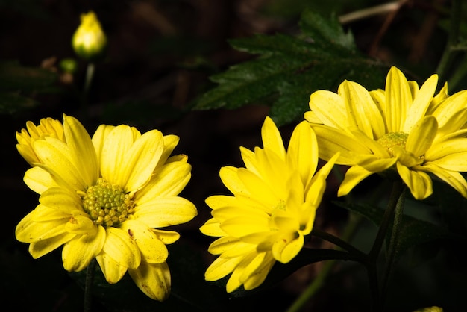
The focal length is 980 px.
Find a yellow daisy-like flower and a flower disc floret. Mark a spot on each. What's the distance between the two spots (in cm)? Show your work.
Yellow daisy-like flower: at (108, 202), depth: about 26.9 cm
Flower disc floret: at (107, 204), depth: about 26.8 cm
Gap in the image plane: about 0.0 cm
Depth gap = 26.9 - 26.8 = 0.1 cm
Total distance = sqrt(gap in the image plane^2 + depth gap^2) = sqrt(0.0^2 + 0.1^2) = 0.1 cm
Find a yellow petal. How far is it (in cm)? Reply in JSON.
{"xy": [81, 150], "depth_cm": 26.5}
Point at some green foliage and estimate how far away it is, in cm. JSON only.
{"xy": [292, 69], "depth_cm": 34.1}
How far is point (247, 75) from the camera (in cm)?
34.0
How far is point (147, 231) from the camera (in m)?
0.258
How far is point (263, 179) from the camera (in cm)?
24.9
